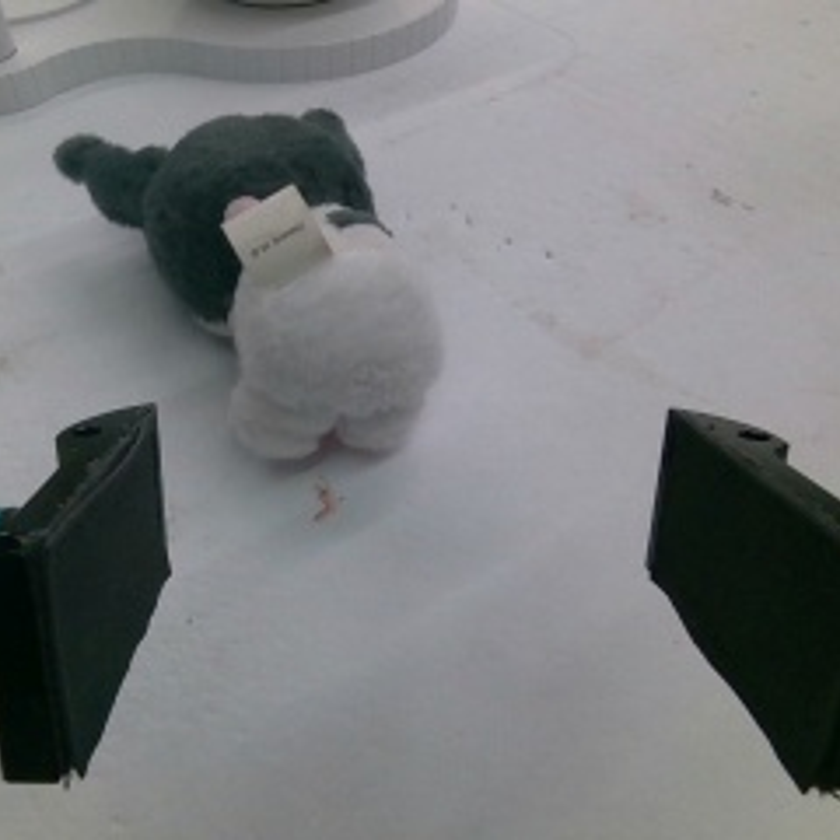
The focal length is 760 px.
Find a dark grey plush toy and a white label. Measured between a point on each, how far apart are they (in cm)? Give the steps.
Dark grey plush toy: at (162, 190), depth: about 19.5 cm
White label: at (278, 236), depth: about 15.7 cm
Difference across the image: about 3.9 cm
Depth difference = 19.5 - 15.7 = 3.8 cm
Total distance = sqrt(difference across the image^2 + depth difference^2) = sqrt(3.9^2 + 3.8^2) = 5.4 cm
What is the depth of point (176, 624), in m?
0.168
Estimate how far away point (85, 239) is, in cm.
25.5
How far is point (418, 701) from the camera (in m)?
0.157
